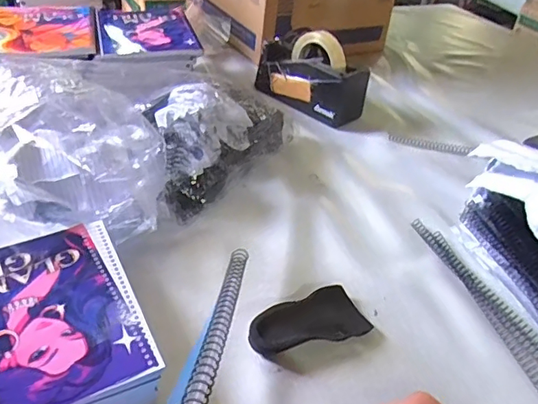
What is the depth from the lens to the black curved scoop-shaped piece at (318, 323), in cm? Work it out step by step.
Edges: (248, 342), (361, 313)
Actual size across the view ≈ 11.2 cm
Apparent size = √((361 − 248)² + (342 − 313)²) = 117 px
Focal length ≈ 490 px
Distance = focal length × actual size ÷ apparent size = 490 × 11.2 ÷ 117 = 46.9 cm
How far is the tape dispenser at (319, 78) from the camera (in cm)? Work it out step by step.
Edges: (262, 46), (365, 98)
Actual size across the view ≈ 20.1 cm
Apparent size = √((365 − 262)² + (98 − 46)²) = 115 px
Distance = focal length × actual size ÷ apparent size = 490 × 20.1 ÷ 115 = 85.6 cm
